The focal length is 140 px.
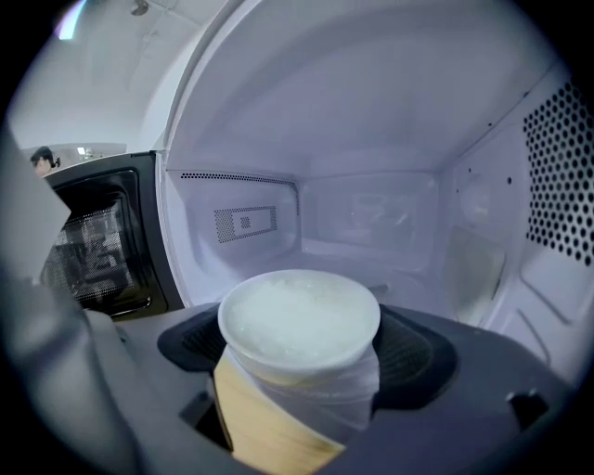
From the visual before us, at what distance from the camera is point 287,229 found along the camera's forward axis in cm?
34.3

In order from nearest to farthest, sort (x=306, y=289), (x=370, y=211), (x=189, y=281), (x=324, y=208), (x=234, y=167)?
(x=306, y=289), (x=189, y=281), (x=234, y=167), (x=370, y=211), (x=324, y=208)

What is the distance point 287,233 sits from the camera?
0.343m

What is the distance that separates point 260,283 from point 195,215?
15.0cm

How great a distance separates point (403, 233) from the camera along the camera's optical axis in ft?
0.729

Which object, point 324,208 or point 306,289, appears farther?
point 324,208

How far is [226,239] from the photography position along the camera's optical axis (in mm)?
233

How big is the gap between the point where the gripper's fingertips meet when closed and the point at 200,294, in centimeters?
15.4

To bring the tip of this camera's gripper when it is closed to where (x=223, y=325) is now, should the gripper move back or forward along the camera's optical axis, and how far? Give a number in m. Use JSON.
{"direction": "back", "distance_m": 0.052}

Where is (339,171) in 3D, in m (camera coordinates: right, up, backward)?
(0.081, 0.128, -0.254)

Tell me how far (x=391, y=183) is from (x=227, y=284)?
13.04 inches

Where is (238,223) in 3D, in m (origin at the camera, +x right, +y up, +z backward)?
(-0.110, 0.025, -0.249)

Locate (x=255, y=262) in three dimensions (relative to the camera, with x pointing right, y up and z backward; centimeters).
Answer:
(-8.3, -5.1, -26.6)

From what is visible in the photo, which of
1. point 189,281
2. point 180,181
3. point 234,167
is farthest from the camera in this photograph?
point 234,167

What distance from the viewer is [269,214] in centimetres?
30.3

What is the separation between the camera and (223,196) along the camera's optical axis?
0.675 ft

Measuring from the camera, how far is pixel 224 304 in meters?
0.069

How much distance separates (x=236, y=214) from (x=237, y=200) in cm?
2.5

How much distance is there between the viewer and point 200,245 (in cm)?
18.0

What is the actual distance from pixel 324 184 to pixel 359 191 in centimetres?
8.1

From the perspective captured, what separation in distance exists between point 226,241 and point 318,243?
20.4 centimetres

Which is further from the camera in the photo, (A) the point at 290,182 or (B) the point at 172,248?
(A) the point at 290,182

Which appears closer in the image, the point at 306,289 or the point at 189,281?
the point at 306,289

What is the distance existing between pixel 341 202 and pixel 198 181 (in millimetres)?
261

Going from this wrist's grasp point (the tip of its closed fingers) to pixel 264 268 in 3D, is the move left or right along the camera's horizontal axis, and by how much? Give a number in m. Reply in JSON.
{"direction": "left", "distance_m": 0.057}

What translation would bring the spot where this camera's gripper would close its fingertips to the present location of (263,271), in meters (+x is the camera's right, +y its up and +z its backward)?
(-0.058, -0.013, -0.148)

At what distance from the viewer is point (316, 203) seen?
1.066ft
